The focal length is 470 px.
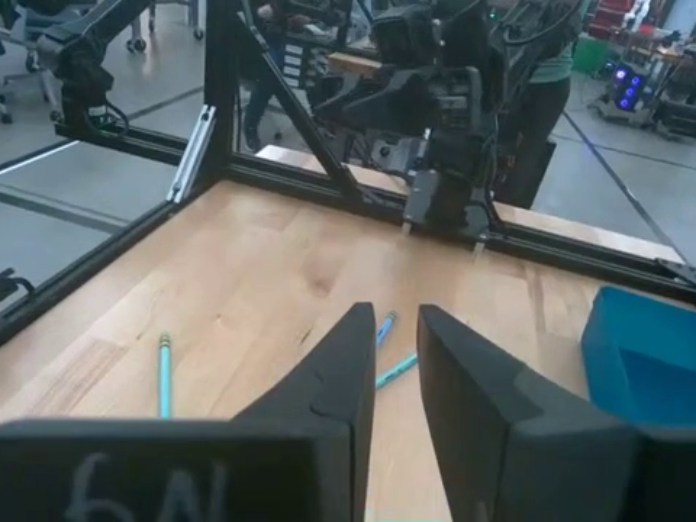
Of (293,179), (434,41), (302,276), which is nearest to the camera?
(434,41)

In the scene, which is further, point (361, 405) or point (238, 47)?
point (238, 47)

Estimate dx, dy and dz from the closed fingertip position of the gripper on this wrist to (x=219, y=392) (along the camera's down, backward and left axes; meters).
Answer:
(0.091, -0.278, 0.117)

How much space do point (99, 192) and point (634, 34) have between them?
17.519 feet

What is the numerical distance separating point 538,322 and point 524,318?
17mm

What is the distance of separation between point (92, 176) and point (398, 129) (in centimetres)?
258.9

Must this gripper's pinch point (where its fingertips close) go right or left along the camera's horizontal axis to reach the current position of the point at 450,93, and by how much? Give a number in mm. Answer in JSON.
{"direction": "right", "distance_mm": 81}

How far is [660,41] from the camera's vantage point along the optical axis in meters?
4.726

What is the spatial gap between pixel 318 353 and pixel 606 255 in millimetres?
727

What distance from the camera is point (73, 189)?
2403 mm

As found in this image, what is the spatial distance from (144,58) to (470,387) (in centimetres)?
487.8

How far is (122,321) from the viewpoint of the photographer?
0.439 meters

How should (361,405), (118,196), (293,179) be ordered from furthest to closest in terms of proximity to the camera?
(118,196) > (293,179) > (361,405)

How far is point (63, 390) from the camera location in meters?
0.362

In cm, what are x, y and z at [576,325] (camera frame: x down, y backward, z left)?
(7.7, -55.6, -27.3)

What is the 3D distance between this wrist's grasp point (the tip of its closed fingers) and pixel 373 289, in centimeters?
44.2

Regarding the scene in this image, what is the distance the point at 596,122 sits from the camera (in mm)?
5155

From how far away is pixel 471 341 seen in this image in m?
0.084

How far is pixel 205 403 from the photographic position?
0.375m

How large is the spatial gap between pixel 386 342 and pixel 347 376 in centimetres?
41.2

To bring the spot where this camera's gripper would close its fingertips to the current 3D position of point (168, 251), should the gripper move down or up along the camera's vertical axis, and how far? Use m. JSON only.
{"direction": "up", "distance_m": 0.029}

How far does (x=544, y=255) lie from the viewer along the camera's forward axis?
671mm

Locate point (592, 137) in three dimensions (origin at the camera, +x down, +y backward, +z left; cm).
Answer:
(-130.0, -485.8, -256.3)

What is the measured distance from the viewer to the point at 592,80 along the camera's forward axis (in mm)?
5263

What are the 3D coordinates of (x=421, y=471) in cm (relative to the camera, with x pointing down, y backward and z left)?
(16.1, -35.7, -5.6)

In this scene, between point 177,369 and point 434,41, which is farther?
point 434,41

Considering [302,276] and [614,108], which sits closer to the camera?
[302,276]
